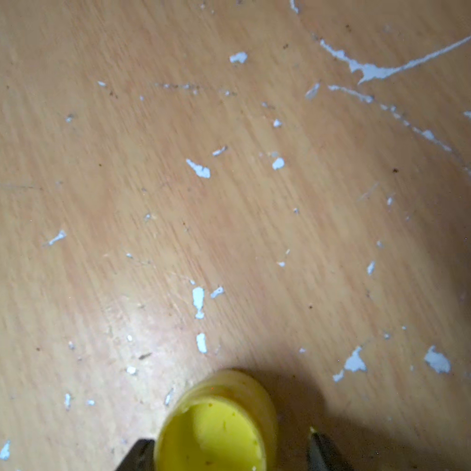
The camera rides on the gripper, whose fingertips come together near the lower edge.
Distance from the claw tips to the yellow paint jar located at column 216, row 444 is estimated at 9 millimeters.
